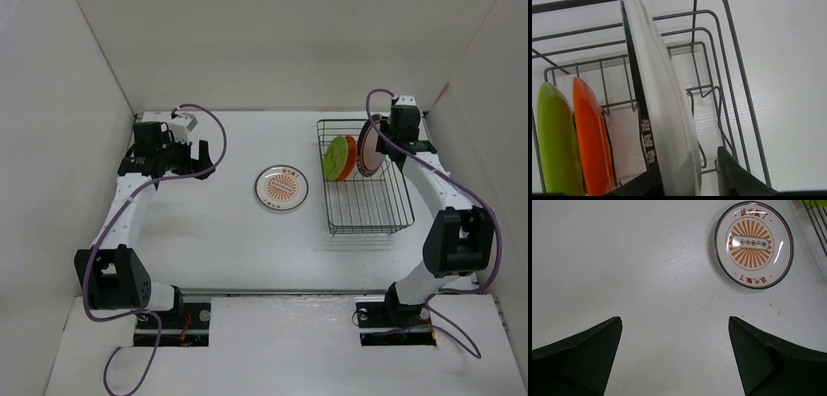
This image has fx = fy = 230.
Relative to the fingertips, the closer of the orange plate near (x=592, y=138) and the lime green plate near (x=558, y=138) is the orange plate.
